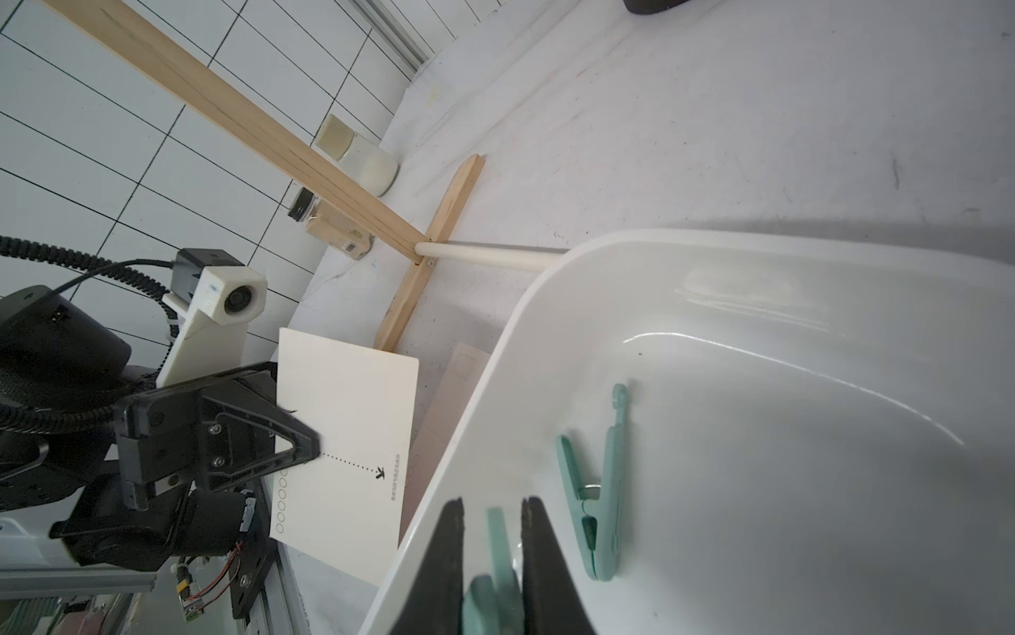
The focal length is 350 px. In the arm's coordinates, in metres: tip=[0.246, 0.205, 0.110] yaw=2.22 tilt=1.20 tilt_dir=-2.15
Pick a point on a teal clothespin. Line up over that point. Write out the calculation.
Teal clothespin: at (593, 501)
Spot straight below the gripper: (631, 545)
Offset right in the image: about -0.010 m
Offset up in the image: about 0.015 m
Image right, in the arm's axes = (cos(yaw), sin(yaw)) = (cos(2.22), sin(2.22)) = (-0.605, 0.797)
Image up, in the arm's axes = (-sin(yaw), cos(yaw)) = (-0.797, -0.605)
Move = offset right * image right + offset up * image up = -0.010 * (-0.605, 0.797) + 0.015 * (-0.797, -0.605) = (-0.006, -0.017) m
Goal = tip + move = (0.246, 0.205) + (-0.006, -0.017) = (0.240, 0.188) m
Length of the move = sqrt((-0.006)^2 + (-0.017)^2) = 0.018 m
Lined up before moving (within 0.02 m)? 0.018 < 0.02, so yes
